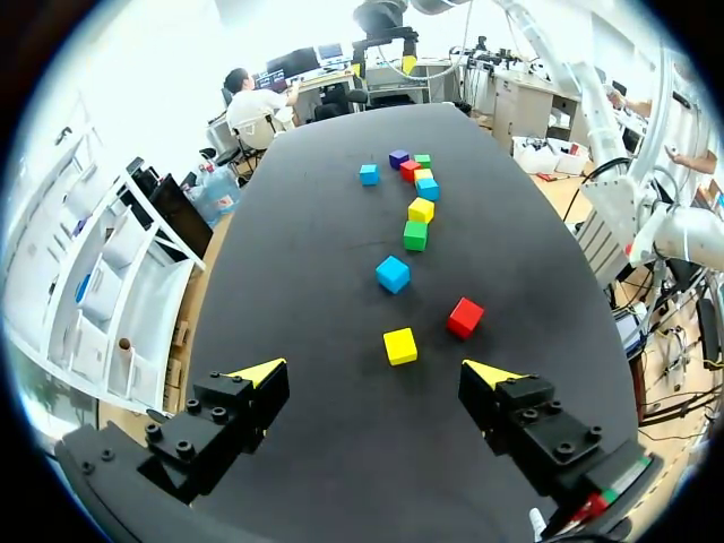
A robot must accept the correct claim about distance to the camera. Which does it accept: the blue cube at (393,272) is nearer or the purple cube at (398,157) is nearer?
The blue cube is nearer.
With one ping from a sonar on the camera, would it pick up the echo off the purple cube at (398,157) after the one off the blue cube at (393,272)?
Yes.
